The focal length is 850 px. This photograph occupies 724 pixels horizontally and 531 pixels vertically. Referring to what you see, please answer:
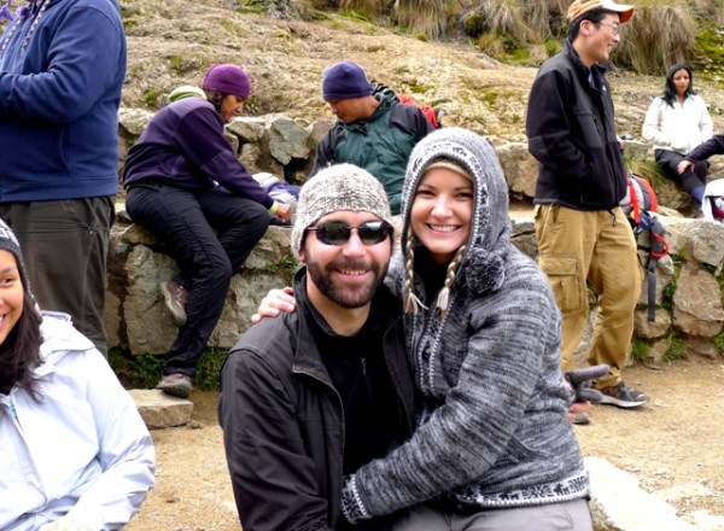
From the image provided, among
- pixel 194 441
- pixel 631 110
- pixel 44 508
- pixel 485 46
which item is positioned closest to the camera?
pixel 44 508

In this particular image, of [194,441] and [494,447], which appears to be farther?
[194,441]

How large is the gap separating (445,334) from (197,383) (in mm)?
3049

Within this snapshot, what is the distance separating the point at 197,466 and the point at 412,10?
28.8 ft

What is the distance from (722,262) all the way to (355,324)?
4.84 metres

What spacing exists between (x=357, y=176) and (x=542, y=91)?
2.45m

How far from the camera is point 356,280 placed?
2.26 meters

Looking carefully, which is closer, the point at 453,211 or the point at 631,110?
the point at 453,211

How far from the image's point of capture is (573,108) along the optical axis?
4.53 metres

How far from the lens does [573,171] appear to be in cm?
445

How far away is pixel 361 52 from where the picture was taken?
9305mm

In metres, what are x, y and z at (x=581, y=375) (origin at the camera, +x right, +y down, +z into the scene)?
(0.67, 0.34, 2.61)

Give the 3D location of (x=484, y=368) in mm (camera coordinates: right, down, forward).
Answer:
(322, 271, 2234)

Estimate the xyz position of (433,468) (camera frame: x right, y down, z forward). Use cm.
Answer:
(19, 53, 223)

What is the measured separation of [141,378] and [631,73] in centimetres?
857

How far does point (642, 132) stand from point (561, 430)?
656cm

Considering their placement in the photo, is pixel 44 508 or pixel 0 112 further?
pixel 0 112

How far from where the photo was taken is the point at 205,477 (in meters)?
3.92

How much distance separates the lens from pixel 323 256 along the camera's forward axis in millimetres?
2270

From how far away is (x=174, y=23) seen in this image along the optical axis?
8852mm

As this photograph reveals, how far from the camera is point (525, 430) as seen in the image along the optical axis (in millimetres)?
2293

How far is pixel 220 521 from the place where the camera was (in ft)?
11.6

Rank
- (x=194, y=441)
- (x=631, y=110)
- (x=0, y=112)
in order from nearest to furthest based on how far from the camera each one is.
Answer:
1. (x=0, y=112)
2. (x=194, y=441)
3. (x=631, y=110)
